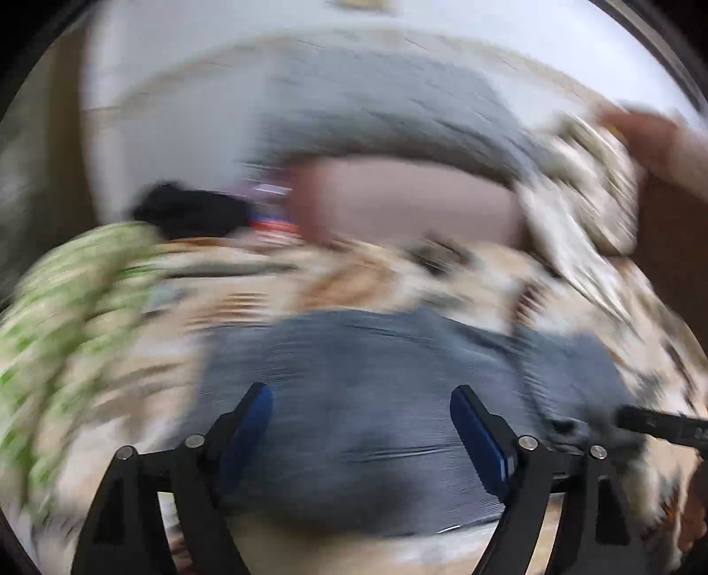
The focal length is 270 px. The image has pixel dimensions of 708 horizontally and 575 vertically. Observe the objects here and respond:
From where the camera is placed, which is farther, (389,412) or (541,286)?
(541,286)

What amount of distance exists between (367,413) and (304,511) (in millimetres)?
87

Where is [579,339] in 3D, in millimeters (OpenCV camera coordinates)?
(311, 39, 287)

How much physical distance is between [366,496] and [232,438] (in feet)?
0.422

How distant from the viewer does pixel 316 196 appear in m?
0.519

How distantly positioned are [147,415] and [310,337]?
0.643 ft

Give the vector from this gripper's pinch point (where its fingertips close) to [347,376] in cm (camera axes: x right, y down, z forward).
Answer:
(-0.8, 1.6, 8.0)

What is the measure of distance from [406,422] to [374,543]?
0.098 metres

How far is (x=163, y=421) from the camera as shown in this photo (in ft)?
0.654

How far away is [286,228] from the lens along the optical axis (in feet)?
1.852

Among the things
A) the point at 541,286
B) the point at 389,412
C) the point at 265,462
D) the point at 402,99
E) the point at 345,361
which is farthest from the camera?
the point at 402,99

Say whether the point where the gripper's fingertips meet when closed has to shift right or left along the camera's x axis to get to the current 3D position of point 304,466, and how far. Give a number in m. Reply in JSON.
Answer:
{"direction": "left", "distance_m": 0.037}

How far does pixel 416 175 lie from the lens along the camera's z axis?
0.503 metres

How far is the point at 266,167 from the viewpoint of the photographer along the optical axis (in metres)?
0.505

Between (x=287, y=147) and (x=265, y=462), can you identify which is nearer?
(x=265, y=462)

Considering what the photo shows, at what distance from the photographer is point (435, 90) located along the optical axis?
0.431 meters

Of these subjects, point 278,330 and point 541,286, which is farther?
point 541,286

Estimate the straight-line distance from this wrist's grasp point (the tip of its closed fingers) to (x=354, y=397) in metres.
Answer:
0.075

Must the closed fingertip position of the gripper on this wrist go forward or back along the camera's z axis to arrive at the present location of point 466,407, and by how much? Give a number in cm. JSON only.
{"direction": "back", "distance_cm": 3.8}

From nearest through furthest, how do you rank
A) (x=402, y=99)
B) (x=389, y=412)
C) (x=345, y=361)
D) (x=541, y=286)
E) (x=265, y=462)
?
(x=265, y=462)
(x=389, y=412)
(x=345, y=361)
(x=541, y=286)
(x=402, y=99)

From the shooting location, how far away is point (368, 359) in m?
0.226

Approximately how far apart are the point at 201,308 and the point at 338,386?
26.6 cm

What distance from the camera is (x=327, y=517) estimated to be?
0.473 feet

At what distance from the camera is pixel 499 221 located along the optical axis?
20.20 inches

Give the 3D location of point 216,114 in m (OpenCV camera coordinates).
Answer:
(-0.438, -0.611, 0.590)

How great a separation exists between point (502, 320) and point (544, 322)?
0.075m

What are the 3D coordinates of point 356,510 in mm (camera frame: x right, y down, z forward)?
(-1, 134, 148)
